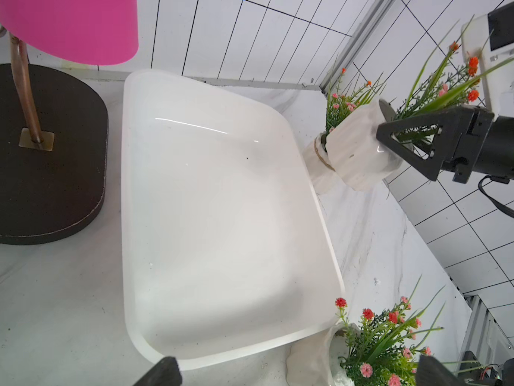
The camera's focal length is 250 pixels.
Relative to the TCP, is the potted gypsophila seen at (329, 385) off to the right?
yes
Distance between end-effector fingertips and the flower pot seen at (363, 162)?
about 26.4 centimetres
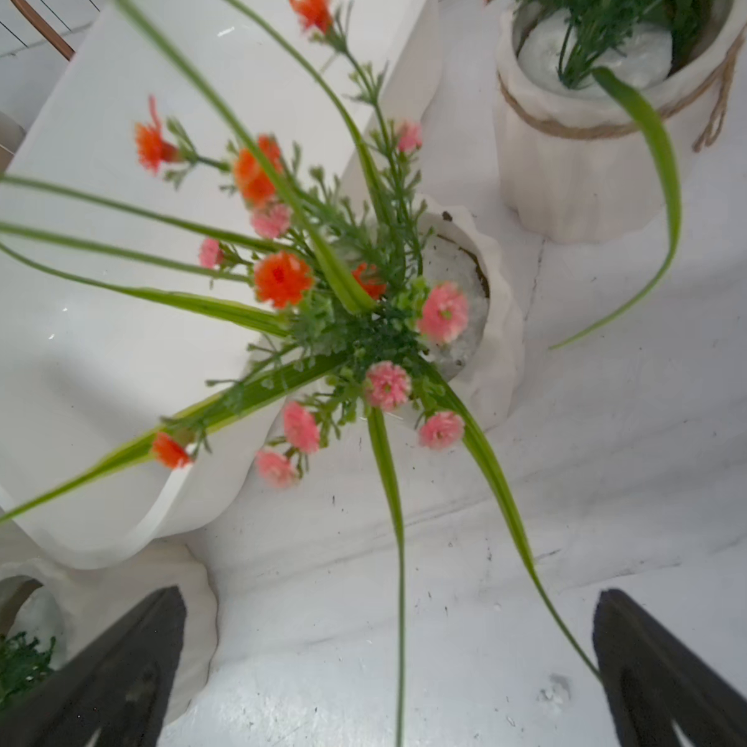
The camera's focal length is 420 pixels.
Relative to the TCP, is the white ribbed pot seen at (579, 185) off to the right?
yes
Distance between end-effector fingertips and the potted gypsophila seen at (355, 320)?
about 6.3 centimetres
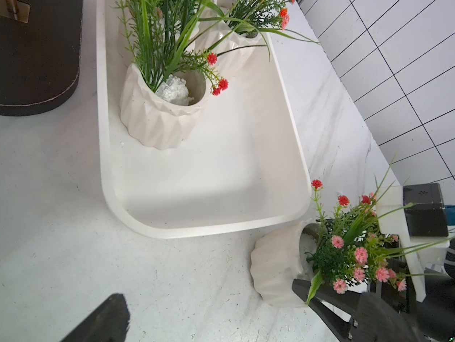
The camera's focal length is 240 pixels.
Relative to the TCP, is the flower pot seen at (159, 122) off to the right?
no
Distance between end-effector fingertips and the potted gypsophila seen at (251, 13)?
about 34.0 centimetres
